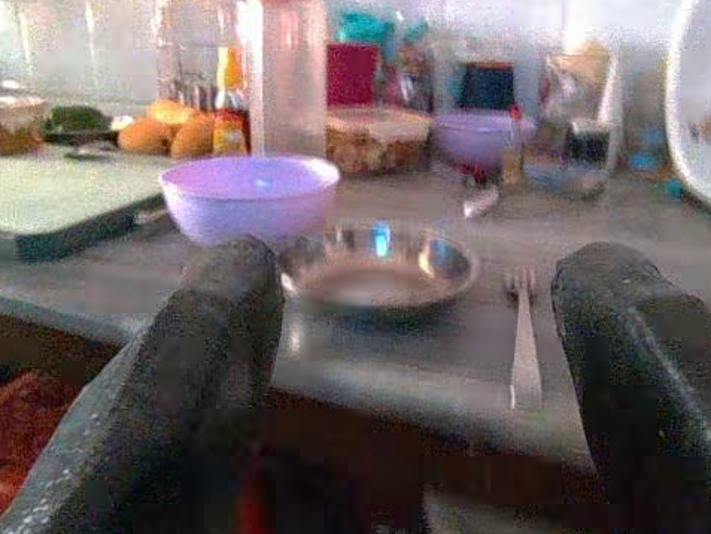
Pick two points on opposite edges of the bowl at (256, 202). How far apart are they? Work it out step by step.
Actual size ≈ 12.1 cm
Endpoints: (167, 202), (331, 202)
Apparent size = 331 − 167 = 164 px
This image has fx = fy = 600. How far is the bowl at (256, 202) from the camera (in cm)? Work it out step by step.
Depth = focal length × actual size / apparent size = 600 × 12.1 / 164 = 44.3 cm
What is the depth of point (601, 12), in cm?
81.6
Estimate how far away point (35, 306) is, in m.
0.397
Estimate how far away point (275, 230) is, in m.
0.436
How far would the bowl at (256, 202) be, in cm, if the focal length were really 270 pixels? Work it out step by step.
Depth = focal length × actual size / apparent size = 270 × 12.1 / 164 = 19.9 cm
